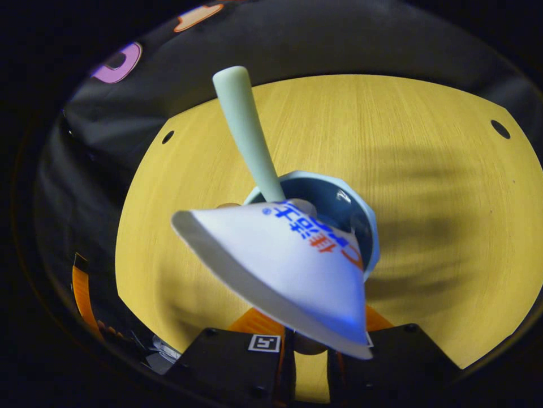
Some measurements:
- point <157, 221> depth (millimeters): 339
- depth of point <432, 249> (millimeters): 133
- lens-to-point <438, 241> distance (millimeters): 132
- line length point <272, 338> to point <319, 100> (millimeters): 371
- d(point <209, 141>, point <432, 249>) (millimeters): 429
